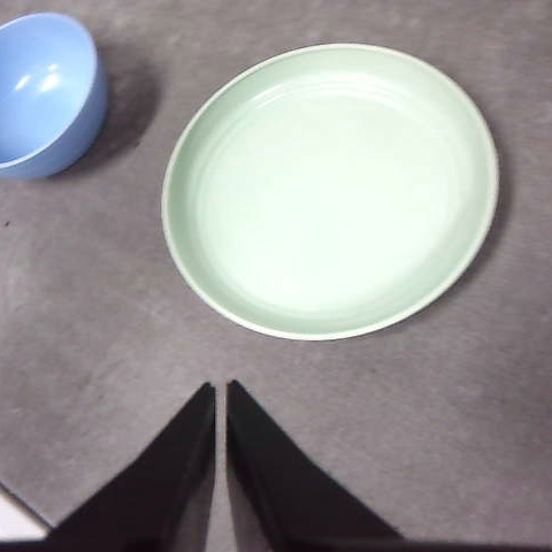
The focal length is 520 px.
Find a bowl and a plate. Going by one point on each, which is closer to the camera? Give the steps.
Bowl: at (21, 94), depth ≈ 43.8 cm
Plate: at (330, 190), depth ≈ 34.1 cm
Depths: 34.1 < 43.8
Closer to the camera: plate
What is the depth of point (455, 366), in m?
0.29
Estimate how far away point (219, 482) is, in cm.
30.2
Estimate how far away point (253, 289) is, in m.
0.33
